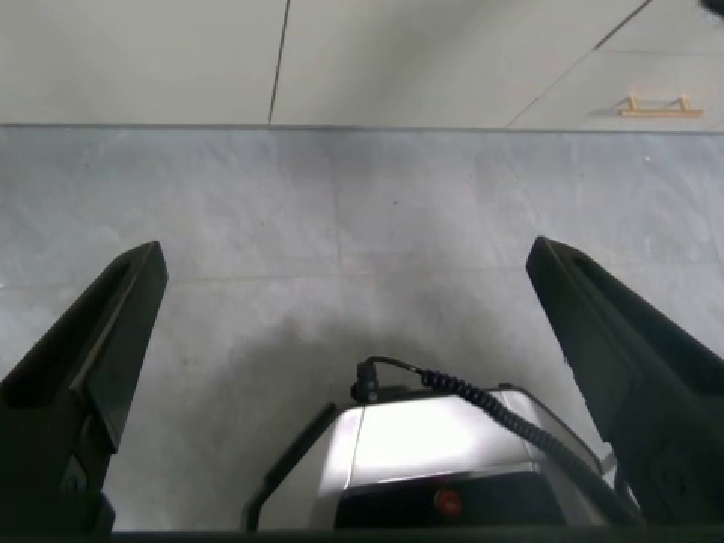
Checking pixel (359, 91) against pixel (433, 404), the farther from the camera turns out to be pixel (359, 91).
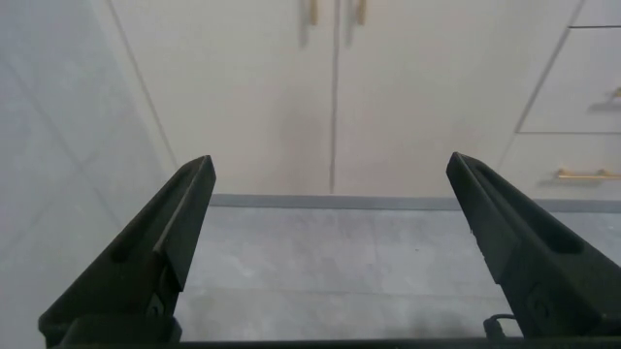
Checking pixel (427, 166) against pixel (457, 106), the farther from the camera turns out to be pixel (427, 166).
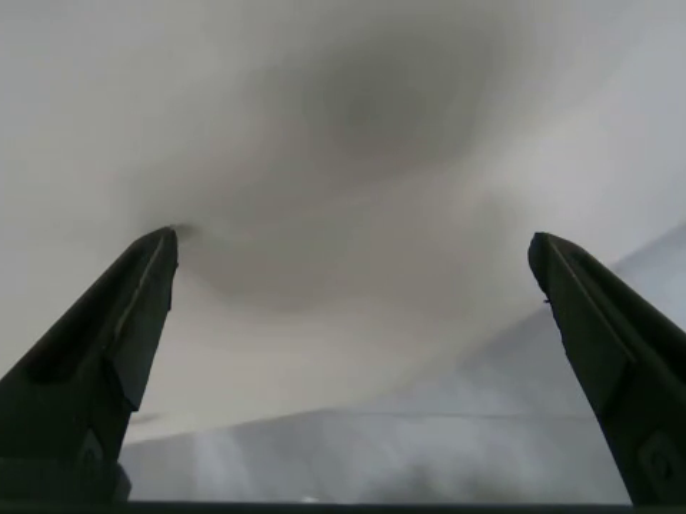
Checking pixel (488, 420) against pixel (193, 464), the farther from the camera turns out to be pixel (193, 464).
